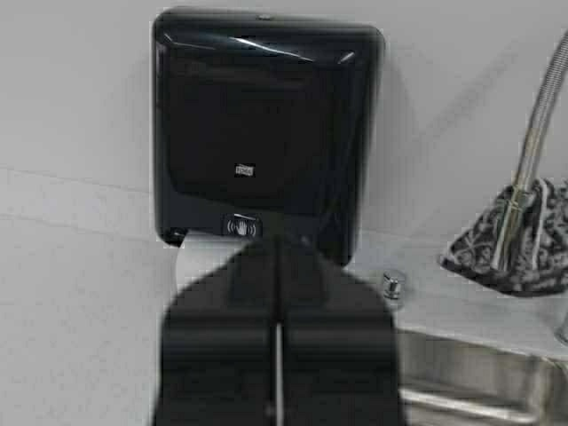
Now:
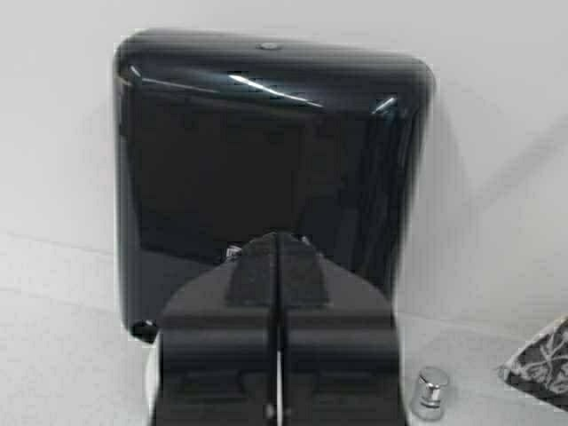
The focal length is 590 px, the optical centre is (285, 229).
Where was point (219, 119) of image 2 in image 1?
[229, 71]
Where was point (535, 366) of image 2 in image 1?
[463, 253]
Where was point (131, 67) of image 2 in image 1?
[165, 33]
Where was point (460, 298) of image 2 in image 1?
[414, 216]
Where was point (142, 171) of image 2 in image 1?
[173, 112]
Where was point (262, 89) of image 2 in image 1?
[260, 48]
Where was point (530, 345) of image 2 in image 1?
[458, 239]
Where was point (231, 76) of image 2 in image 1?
[237, 40]
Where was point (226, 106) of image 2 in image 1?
[234, 62]
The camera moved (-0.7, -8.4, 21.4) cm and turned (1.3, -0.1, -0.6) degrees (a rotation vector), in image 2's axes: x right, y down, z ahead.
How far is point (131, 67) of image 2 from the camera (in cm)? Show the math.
Same point in image 1: (165, 33)
Lens distortion: small
Corrected for the turn = (165, 33) rotated by (-1.3, 0.1, 0.6) degrees = (169, 47)
Parallax in x = 169 - 131 = 38 px
Pixels from centre = 169 - 285 = -116 px
Depth = (focal length * move right - pixels from centre * move ahead) / parallax = (590 * (-0.7) - (-116) * 21.4) / 38 = (-413 - (-2482.4)) / 38 = 2069.4 / 38 = 54.5 cm
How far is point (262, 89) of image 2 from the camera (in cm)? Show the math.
Same point in image 1: (260, 48)
Lens distortion: small
Corrected for the turn = (260, 48) rotated by (-1.3, 0.1, 0.6) degrees = (263, 62)
Parallax in y = 62 - 89 = -27 px
Pixels from centre = 62 - 229 = -167 px
Depth = (focal length * move down - pixels from centre * move ahead) / parallax = (590 * (-8.4) - (-167) * 21.4) / (-27) = (-4956 - (-3573.8)) / (-27) = -1382.2 / (-27) = 51.2 cm
